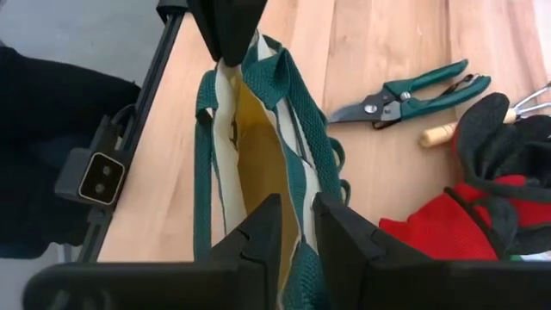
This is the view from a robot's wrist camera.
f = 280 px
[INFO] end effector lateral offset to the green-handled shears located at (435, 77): right by 162mm
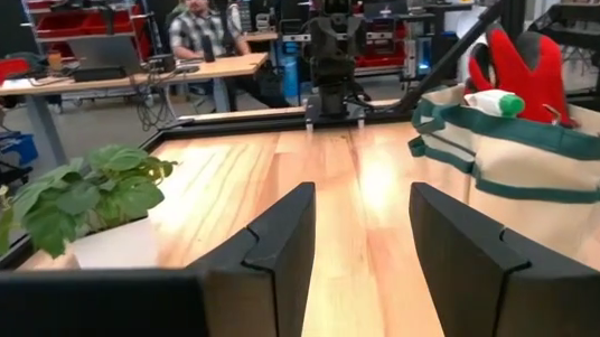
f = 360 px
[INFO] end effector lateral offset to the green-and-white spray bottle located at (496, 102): right by 125mm
